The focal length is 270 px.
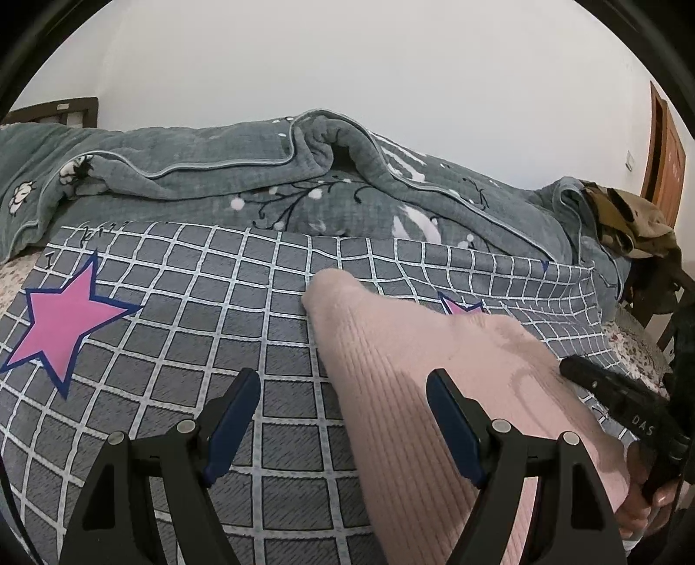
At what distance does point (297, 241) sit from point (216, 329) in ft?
0.56

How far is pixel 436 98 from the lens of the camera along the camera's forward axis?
0.57 m

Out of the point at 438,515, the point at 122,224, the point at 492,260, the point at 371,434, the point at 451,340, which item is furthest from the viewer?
the point at 492,260

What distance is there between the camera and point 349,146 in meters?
0.35

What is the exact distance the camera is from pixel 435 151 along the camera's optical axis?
66.2 centimetres

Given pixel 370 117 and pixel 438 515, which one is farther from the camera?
pixel 370 117

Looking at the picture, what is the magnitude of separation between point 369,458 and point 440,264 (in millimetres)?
326

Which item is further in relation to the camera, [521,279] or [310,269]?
[521,279]

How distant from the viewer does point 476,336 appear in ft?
0.69

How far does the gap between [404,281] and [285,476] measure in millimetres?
267

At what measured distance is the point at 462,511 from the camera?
77mm

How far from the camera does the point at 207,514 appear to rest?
0.128ft

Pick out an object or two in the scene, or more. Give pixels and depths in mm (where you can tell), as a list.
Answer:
- rumpled grey-green quilt (195,174): 299 mm
- wooden door (663,170)
- grey checked sheet (174,330): 198 mm

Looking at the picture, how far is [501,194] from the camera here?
19.65 inches

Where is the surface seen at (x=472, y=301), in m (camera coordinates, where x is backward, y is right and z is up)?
(-0.352, 0.185, 0.002)

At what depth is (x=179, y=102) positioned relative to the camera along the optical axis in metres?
0.52

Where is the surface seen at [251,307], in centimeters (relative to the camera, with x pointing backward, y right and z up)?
(-24.8, -8.9, -0.5)

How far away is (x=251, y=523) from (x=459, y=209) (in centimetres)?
47.1
